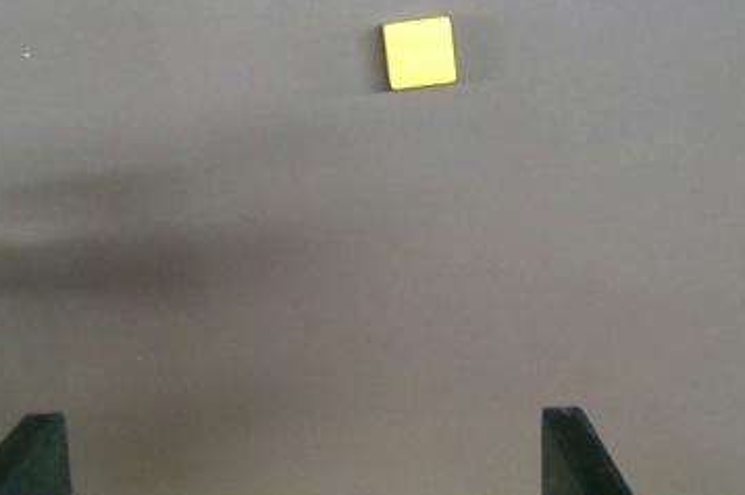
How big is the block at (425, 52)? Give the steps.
Actual size ≈ 5.7 cm
Opposite edges: (384, 58), (456, 48)
Size in the image = sqrt((456 - 384)^2 + (58 - 48)^2) = 73 px
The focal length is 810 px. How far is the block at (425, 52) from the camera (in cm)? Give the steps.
Depth = focal length * actual size / size in the image = 810 * 5.7 / 73 = 63.2 cm
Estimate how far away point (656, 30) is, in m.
0.655
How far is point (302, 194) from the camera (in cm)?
68.1
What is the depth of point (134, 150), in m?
0.676
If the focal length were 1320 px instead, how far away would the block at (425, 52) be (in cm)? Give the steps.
Depth = focal length * actual size / size in the image = 1320 * 5.7 / 73 = 103.1 cm
